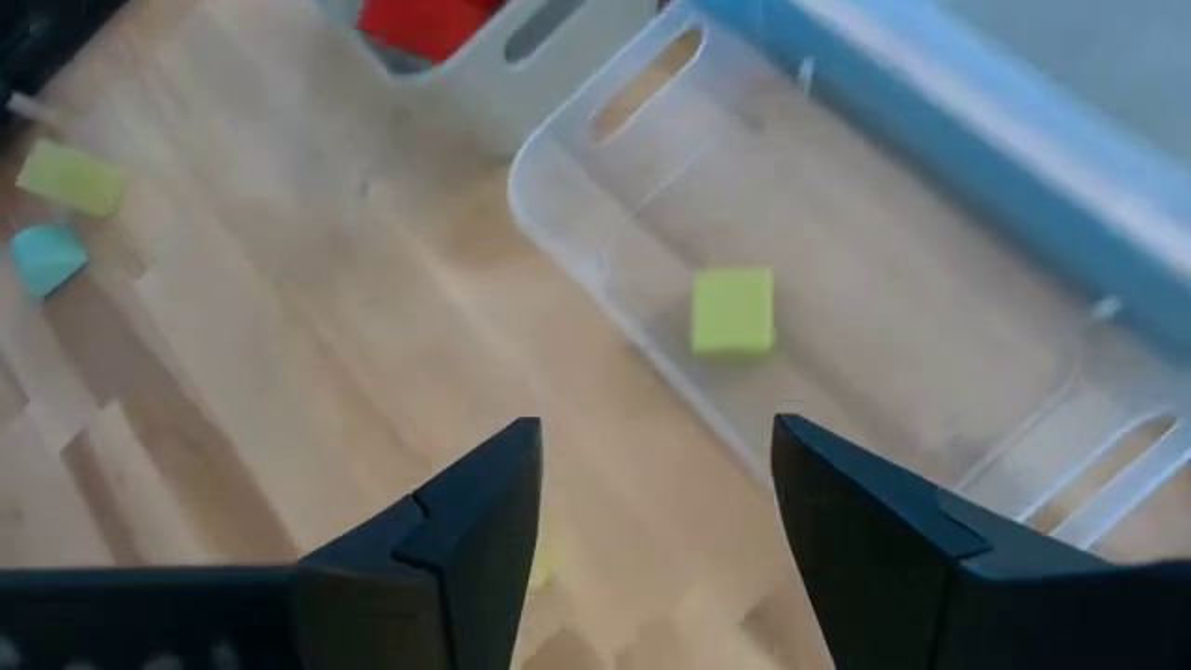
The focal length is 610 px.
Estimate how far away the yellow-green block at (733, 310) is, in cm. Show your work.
Physical span ≈ 3.3 cm
Endpoints: (733, 268), (733, 354)
Span in pixels = 354 - 268 = 86 px
Distance from the camera = focal length * physical span / span in pixels = 610 * 3.3 / 86 = 23.4 cm
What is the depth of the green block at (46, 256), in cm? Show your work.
Physical span ≈ 3.9 cm
Endpoints: (28, 228), (63, 281)
Span in pixels = sqrt((63 - 28)^2 + (281 - 228)^2) = 64 px
Distance from the camera = focal length * physical span / span in pixels = 610 * 3.9 / 64 = 37.2 cm
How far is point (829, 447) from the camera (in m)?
0.090
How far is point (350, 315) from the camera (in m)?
0.306
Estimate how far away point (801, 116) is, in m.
0.275
